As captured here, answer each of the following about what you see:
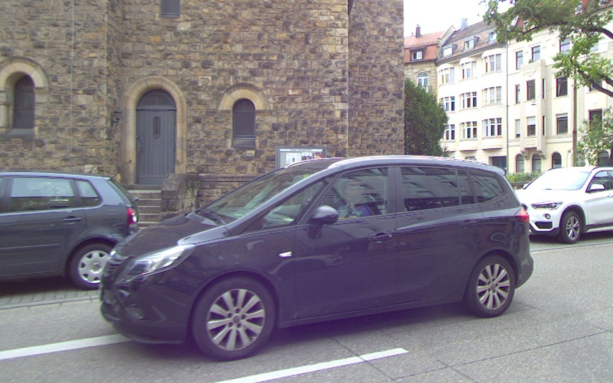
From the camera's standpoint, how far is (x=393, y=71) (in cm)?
1670

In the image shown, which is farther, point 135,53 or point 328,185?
point 135,53

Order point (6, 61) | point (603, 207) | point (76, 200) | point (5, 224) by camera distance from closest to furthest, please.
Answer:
point (5, 224) → point (76, 200) → point (603, 207) → point (6, 61)

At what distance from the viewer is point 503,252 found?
5104mm

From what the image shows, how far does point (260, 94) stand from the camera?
13.5 metres

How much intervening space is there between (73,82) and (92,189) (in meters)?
7.76

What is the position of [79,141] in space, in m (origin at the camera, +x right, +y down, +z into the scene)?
(-6.00, -1.30, 12.51)

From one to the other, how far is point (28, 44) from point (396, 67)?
1150cm

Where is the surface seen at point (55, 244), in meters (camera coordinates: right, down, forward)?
(-3.02, 0.60, 5.76)

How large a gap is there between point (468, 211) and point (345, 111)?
9129 millimetres

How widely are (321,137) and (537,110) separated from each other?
40.2 metres

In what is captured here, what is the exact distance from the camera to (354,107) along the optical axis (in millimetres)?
16660

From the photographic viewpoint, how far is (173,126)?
13739mm

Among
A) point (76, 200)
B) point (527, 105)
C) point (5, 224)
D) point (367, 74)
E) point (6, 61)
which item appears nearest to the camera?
point (5, 224)

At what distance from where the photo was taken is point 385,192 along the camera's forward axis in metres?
4.45

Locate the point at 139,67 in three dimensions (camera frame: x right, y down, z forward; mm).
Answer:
(-4838, -3476, 13485)

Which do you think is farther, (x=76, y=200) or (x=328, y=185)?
(x=76, y=200)

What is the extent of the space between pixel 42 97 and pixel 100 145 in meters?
1.89

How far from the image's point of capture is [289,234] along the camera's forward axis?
13.0 feet

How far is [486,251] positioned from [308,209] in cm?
220

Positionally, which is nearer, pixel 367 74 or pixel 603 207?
pixel 603 207

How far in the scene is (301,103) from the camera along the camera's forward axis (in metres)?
13.5

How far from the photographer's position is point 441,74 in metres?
59.0
